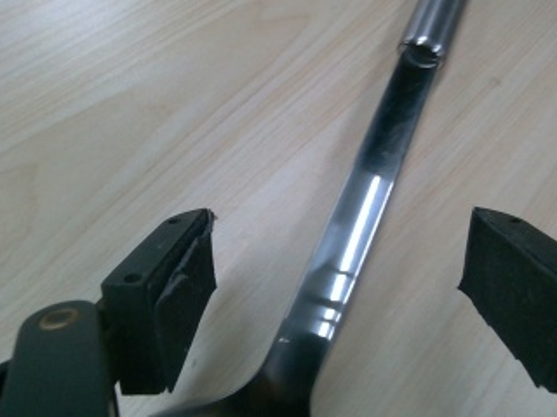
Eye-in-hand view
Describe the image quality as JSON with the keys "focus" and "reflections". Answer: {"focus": "somewhat soft", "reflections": "bright highlights on the shiny metal"}
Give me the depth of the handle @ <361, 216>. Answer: 140 millimeters
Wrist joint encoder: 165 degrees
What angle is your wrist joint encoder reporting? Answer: My wrist joint encoder reads 165 degrees.
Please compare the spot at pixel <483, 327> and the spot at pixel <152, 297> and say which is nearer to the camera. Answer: The spot at pixel <152, 297>
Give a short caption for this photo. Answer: Shiny metal utensil on a wood-grain surface
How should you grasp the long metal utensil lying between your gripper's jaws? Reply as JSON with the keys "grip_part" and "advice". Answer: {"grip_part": "the narrow shaft", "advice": "Close the jaws gently across the shaft, as the smooth metal could slip or twist, then lift slowly."}
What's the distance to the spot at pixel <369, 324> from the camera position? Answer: 126 millimeters
